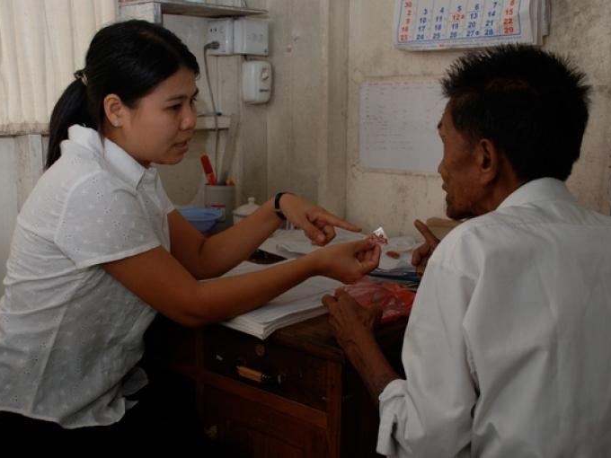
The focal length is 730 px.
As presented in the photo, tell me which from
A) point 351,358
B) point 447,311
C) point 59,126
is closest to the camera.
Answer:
point 447,311

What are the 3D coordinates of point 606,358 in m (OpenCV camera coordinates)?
(0.42, 0.18, 1.01)

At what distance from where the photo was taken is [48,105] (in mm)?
2110

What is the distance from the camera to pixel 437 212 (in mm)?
2265

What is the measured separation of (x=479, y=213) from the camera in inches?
48.0

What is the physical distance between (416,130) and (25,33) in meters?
1.16

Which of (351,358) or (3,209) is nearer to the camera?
(351,358)

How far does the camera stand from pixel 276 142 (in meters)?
2.68

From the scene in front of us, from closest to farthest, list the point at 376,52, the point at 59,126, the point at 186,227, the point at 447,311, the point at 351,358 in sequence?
the point at 447,311 < the point at 351,358 < the point at 59,126 < the point at 186,227 < the point at 376,52

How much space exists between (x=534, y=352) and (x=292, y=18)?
6.02 ft

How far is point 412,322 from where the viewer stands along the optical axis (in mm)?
1089

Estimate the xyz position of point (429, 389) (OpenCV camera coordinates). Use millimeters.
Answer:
(176, 227, 1037)

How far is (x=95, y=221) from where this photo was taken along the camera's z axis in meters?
1.44

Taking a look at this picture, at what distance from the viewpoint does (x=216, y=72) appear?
260 cm

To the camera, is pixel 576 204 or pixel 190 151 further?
pixel 190 151

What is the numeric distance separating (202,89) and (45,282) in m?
1.22

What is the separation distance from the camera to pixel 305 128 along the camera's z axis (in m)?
2.58

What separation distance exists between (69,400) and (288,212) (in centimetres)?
68

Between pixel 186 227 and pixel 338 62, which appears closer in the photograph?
pixel 186 227

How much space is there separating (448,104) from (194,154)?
4.95 feet

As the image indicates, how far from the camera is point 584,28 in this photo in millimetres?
1873

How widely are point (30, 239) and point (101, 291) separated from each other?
18 centimetres

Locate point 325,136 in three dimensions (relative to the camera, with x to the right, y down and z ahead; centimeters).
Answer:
(7, -31, 243)
